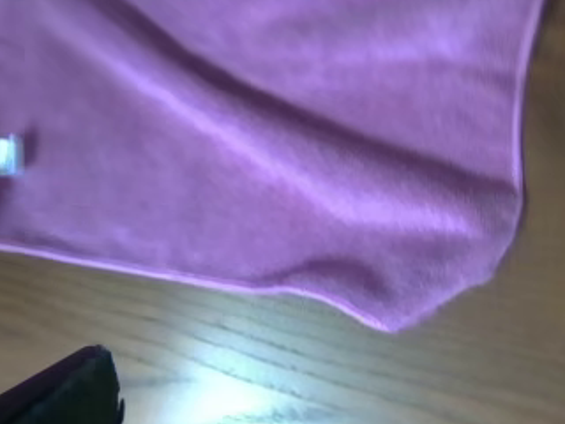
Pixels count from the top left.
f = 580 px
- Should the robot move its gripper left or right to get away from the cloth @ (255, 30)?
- right
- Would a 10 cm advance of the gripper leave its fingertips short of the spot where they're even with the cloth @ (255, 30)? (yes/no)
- yes
